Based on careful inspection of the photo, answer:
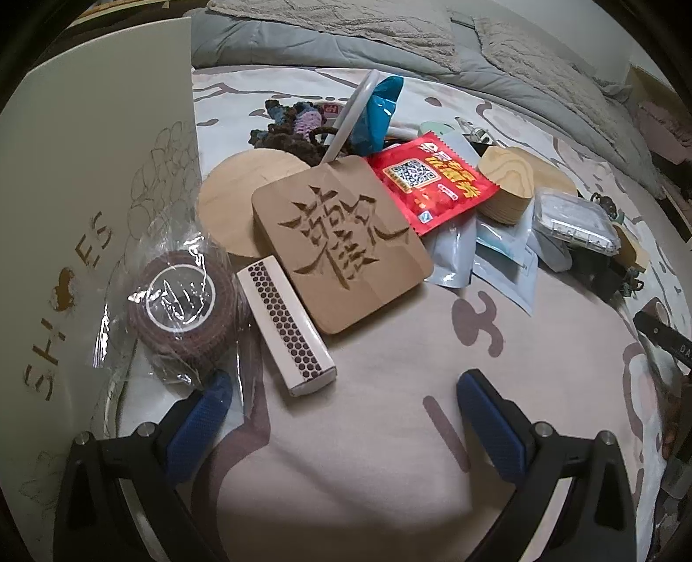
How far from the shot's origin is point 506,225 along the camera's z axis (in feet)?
0.502

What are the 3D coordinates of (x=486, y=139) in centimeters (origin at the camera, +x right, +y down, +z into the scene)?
(13.9, -14.3, 21.6)

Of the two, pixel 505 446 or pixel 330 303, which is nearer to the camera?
pixel 505 446

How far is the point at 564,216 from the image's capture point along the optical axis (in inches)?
5.67

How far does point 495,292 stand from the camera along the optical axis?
0.135 m

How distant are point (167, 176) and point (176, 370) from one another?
95 mm

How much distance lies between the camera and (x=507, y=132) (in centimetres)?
30.5

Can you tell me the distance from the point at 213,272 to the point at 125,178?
5.6 cm

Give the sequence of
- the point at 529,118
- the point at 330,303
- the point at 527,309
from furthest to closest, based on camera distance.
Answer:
1. the point at 529,118
2. the point at 527,309
3. the point at 330,303

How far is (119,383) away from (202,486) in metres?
0.055

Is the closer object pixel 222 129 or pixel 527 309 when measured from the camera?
pixel 527 309

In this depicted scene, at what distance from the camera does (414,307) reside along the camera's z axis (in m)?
0.125

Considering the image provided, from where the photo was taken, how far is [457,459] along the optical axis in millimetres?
83

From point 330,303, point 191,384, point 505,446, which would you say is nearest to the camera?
point 505,446

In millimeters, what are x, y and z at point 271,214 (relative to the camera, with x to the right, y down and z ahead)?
(-33, -30, 115)

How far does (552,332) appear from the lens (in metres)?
0.123

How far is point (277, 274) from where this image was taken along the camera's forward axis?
10.4 cm

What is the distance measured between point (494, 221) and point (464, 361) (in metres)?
0.097

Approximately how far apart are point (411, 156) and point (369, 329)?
10.7 cm

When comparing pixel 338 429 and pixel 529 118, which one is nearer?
pixel 338 429

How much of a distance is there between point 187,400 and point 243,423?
2.4cm

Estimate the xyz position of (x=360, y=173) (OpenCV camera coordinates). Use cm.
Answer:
(0.8, -5.5, 13.1)

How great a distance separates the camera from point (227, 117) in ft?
0.796
